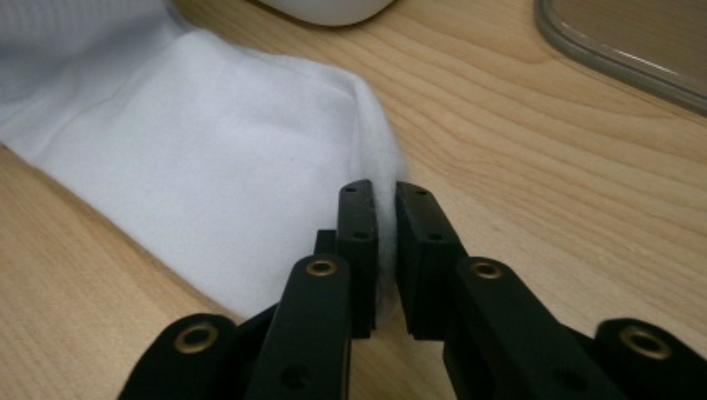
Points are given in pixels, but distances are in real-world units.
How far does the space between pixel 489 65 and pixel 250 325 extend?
0.144 m

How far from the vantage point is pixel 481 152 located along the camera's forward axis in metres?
0.135

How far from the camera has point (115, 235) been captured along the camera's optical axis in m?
0.114

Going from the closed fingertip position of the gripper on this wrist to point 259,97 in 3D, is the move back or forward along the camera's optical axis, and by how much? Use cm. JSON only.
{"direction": "forward", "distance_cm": 2.6}

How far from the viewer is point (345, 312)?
59 mm

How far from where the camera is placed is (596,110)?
0.142 m

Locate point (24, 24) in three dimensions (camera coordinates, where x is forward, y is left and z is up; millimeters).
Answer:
(136, 123, 66)

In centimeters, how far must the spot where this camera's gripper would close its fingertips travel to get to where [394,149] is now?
2.6

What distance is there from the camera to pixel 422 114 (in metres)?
0.144

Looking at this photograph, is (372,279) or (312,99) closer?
(372,279)

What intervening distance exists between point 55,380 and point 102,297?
0.93 inches

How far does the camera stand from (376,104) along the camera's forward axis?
0.135 metres

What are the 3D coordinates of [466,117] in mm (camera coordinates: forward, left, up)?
(143, -45, 32)

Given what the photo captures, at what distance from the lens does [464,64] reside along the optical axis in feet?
0.514

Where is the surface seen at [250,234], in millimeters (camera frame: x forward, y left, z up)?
(101, 28, -10)

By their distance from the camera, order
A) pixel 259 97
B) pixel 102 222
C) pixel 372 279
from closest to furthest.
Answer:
pixel 372 279, pixel 102 222, pixel 259 97

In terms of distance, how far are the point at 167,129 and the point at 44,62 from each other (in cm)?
7.4

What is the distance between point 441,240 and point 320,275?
25 millimetres

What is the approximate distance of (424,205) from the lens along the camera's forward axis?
87 mm

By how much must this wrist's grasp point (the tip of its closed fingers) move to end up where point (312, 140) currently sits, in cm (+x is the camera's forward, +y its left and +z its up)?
(1.3, 2.3, 2.7)

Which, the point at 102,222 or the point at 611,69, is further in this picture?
the point at 611,69

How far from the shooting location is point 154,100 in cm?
13.9

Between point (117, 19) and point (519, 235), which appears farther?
point (117, 19)

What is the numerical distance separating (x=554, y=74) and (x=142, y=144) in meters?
0.164

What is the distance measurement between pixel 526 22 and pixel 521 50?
0.020 m

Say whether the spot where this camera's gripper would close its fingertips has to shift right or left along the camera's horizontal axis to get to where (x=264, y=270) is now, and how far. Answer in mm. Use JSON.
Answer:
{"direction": "left", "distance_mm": 32}

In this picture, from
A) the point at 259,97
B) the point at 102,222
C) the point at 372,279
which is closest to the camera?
the point at 372,279
